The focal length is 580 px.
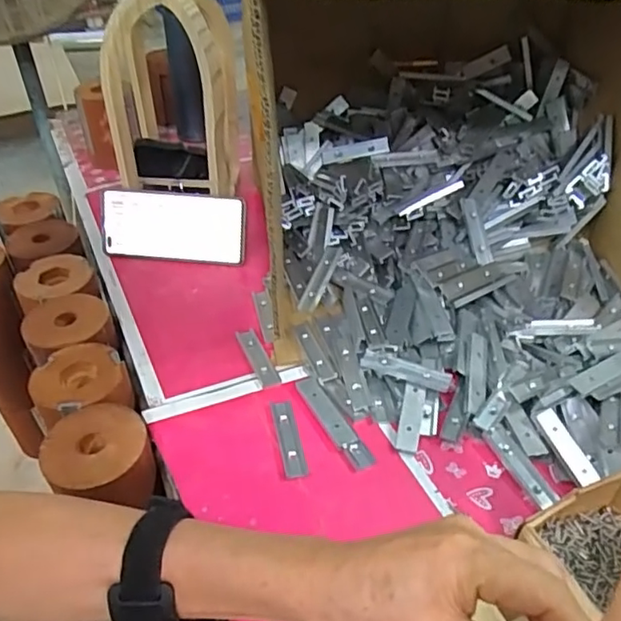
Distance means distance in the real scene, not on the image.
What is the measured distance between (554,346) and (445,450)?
0.155 metres

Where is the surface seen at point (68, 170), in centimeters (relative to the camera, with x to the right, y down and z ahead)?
(-35.4, -20.5, 85.9)

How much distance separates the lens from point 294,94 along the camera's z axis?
71.3 cm

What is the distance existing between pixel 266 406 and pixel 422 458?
0.140m

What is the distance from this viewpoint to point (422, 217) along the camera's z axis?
67.9cm

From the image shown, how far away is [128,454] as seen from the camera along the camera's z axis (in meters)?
0.426

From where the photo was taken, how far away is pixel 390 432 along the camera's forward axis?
19.07 inches

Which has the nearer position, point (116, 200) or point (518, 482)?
point (518, 482)

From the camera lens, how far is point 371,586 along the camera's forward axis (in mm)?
257

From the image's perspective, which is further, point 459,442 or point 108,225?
point 108,225

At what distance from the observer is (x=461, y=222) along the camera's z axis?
661 mm

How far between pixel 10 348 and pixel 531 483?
1.807ft

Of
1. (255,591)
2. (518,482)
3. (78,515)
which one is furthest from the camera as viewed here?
(518,482)

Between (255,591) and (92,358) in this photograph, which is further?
(92,358)

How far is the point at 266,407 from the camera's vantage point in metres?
0.501

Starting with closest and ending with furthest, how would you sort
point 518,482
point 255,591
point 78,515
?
1. point 255,591
2. point 78,515
3. point 518,482

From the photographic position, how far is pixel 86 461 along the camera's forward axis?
425mm

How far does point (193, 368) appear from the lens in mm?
535

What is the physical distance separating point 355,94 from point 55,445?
1.830 ft

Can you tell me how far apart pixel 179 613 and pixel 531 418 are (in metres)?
0.318

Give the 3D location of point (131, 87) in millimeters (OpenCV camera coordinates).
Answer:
(-198, -246, 657)

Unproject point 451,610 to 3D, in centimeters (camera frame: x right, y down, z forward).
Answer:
(6.1, 12.9, 24.4)

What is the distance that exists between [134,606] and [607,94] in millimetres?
665
